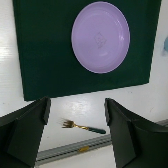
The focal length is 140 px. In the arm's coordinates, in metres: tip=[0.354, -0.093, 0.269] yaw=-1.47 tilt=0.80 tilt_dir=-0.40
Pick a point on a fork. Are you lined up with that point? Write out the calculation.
Fork: pixel (83, 127)
Spot straight below the gripper: (39, 74)
Gap right in the image ≈ 0.137 m
Gap up in the image ≈ -0.193 m
Image right, in the arm's axes = (cos(yaw), sin(yaw)) = (cos(-1.47), sin(-1.47)) = (0.101, -0.995)
Image up, in the arm's axes = (-sin(yaw), cos(yaw)) = (0.995, 0.101)
Move = gap right · image right + gap up · image up = 0.137 · (0.101, -0.995) + (-0.193) · (0.995, 0.101) = (-0.178, -0.156) m
New position = tip + move = (0.354, -0.093) + (-0.178, -0.156) = (0.176, -0.249) m
Distance to move = √((-0.178)² + (-0.156)²) = 0.237 m
Lined up (within 0.02 m)? 0.237 ≥ 0.02, so no
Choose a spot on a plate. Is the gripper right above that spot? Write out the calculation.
Plate: pixel (100, 36)
Spot straight below the gripper: (39, 74)
Gap right in the image ≈ 0.186 m
Gap up in the image ≈ 0.106 m
Image right, in the arm's axes = (cos(yaw), sin(yaw)) = (cos(-1.47), sin(-1.47)) = (0.101, -0.995)
Image up, in the arm's axes = (-sin(yaw), cos(yaw)) = (0.995, 0.101)
Move = gap right · image right + gap up · image up = 0.186 · (0.101, -0.995) + 0.106 · (0.995, 0.101) = (0.124, -0.174) m
New position = tip + move = (0.354, -0.093) + (0.124, -0.174) = (0.478, -0.267) m
Distance to move = √(0.124² + (-0.174)²) = 0.214 m
Lined up (within 0.02 m)? 0.214 ≥ 0.02, so no
